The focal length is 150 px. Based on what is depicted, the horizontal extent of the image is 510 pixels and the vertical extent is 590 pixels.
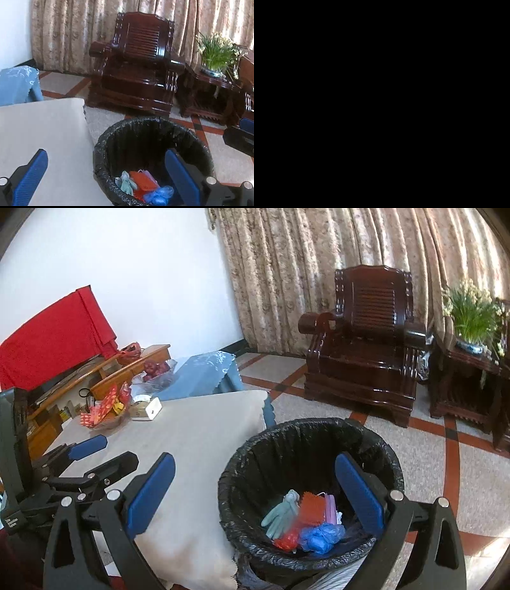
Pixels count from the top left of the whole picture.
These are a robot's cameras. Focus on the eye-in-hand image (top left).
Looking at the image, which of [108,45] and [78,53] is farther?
[78,53]

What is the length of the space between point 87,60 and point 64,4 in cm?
94.4

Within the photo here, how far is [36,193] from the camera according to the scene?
0.240 m

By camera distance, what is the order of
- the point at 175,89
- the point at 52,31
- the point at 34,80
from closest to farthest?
the point at 34,80 < the point at 175,89 < the point at 52,31

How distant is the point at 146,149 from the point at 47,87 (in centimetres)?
160.4

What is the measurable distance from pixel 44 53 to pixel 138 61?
150.2 centimetres

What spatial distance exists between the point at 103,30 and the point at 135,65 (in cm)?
68.4

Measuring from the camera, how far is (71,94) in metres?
1.616

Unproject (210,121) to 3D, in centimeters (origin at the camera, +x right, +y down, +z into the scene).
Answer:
(98.5, 20.3, 155.2)

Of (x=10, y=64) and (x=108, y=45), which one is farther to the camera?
(x=10, y=64)

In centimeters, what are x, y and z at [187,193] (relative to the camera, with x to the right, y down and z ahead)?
(4.0, 5.5, 7.6)

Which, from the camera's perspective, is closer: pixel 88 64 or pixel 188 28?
pixel 188 28

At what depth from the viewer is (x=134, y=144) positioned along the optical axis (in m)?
0.508

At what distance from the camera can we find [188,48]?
5.746 ft

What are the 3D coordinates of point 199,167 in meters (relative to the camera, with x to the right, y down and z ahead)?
(0.229, 0.192, 0.393)

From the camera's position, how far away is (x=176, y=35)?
170.7 cm

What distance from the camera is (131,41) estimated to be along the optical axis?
1.687 metres

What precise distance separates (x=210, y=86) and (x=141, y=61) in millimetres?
1056

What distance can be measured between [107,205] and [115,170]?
0.217 metres

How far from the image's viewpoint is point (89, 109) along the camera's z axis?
1417 millimetres

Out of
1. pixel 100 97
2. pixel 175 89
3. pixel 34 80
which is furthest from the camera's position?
pixel 100 97

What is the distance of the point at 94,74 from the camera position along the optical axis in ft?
4.325

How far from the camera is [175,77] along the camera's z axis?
1266 millimetres
